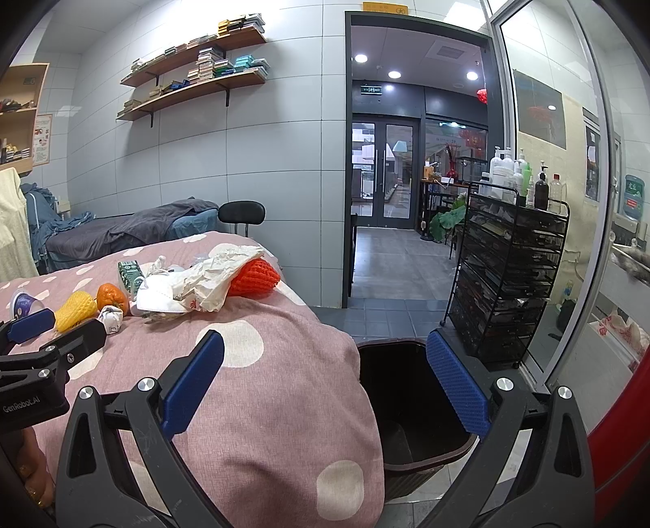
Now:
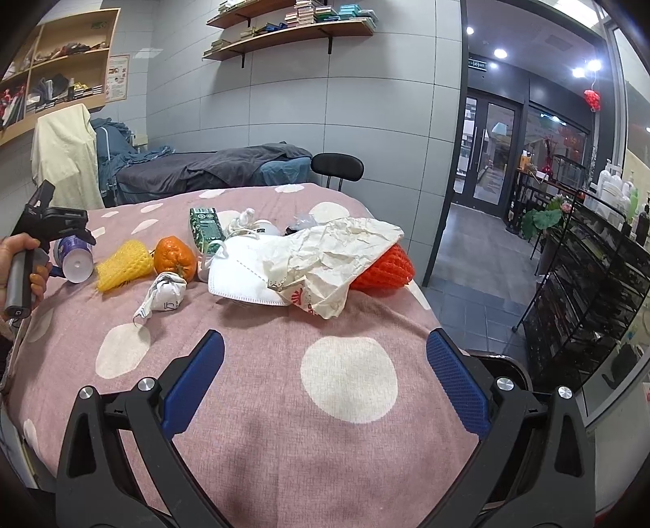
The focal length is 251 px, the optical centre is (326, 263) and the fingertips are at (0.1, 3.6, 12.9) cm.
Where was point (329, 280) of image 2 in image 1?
[209, 286]
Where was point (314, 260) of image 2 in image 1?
[199, 276]
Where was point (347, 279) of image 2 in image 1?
[219, 283]
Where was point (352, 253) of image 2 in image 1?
[222, 267]
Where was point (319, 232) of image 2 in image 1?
[209, 263]
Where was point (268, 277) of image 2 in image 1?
[173, 293]
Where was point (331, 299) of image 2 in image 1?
[210, 297]
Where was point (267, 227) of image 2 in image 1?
[176, 268]
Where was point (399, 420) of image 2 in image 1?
[264, 366]
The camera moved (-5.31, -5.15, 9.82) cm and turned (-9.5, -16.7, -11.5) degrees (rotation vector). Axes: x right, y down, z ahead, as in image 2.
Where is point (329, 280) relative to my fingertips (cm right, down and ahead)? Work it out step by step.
In image 1: (209, 286)
Lens distortion: small
With the camera's turn undone = (209, 286) rotated by (9.5, 16.7, 11.5) degrees = (291, 229)
Parallax in y = 229 - 280 = -51 px
Pixels from centre = 229 - 263 = -34 px
Depth = (focal length · move down - pixels from centre · move ahead) / parallax = (251 · (-5.15) - (-34) · 9.82) / (-51) = (-1292.65 - (-333.88)) / (-51) = -958.77 / (-51) = 18.8 cm
Right of the camera = (x - centre x) · depth / focal length = (329 - 326) · 18.8 / 251 = 0.2 cm
Down from the camera = (y - centre y) · depth / focal length = (280 - 263) · 18.8 / 251 = 1.3 cm
From the fingertips = (right, down, depth) - fingertips = (0.2, 1.3, 18.8) - (0.1, 3.6, 12.9) = (0.1, -2.3, 5.9) cm
Would closing now pinch that exact spot? no
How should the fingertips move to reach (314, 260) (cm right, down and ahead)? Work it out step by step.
In image 1: (199, 276)
Lens distortion: small
With the camera's turn undone = (199, 276) rotated by (9.5, 16.7, 11.5) degrees = (284, 218)
Parallax in y = 218 - 260 = -42 px
Pixels from centre = 218 - 263 = -45 px
Depth = (focal length · move down - pixels from centre · move ahead) / parallax = (251 · (-5.15) - (-45) · 9.82) / (-42) = (-1292.65 - (-441.9)) / (-42) = -850.75 / (-42) = 20.3 cm
Right of the camera = (x - centre x) · depth / focal length = (314 - 326) · 20.3 / 251 = -1.0 cm
Down from the camera = (y - centre y) · depth / focal length = (260 - 263) · 20.3 / 251 = -0.2 cm
From the fingertips = (right, down, depth) - fingertips = (-1.0, -0.2, 20.3) - (0.1, 3.6, 12.9) = (-1.1, -3.8, 7.4) cm
Would closing now pinch that exact spot? no
